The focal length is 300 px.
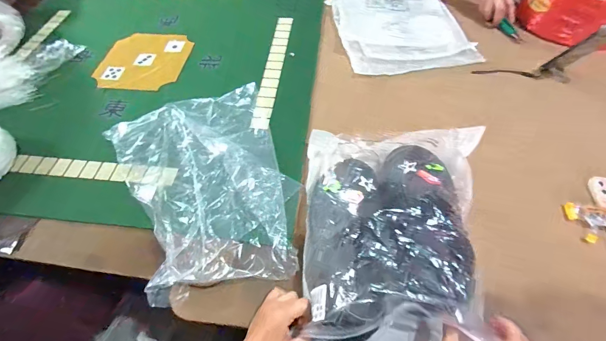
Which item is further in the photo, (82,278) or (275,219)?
(82,278)

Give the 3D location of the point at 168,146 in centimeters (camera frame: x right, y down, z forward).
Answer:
(-25.9, -4.6, 58.2)

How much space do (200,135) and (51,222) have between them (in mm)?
292

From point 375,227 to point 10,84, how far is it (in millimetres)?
847

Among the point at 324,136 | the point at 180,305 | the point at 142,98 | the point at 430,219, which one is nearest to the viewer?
the point at 430,219

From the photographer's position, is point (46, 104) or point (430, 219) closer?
point (430, 219)

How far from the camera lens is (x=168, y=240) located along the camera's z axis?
47.6cm

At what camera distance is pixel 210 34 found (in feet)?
2.928

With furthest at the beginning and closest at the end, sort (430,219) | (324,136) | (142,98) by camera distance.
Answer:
1. (142,98)
2. (324,136)
3. (430,219)

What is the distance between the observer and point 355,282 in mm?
358

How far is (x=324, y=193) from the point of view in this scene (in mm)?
467

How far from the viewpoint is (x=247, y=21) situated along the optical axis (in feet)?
2.938

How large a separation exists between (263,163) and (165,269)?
0.235m

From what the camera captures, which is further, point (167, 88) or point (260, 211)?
point (167, 88)

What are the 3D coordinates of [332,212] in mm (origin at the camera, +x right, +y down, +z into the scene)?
(42, 60, 435)

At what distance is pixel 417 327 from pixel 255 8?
888mm

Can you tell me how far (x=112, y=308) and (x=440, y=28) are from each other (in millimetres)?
1074

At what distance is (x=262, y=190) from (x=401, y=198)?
0.239 metres

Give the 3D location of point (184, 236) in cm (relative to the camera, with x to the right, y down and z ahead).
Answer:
(-18.9, 10.6, 48.5)

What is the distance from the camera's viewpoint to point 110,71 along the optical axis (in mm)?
716

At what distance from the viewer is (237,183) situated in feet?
1.737

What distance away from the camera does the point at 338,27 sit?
777 millimetres

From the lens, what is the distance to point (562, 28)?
2.555ft
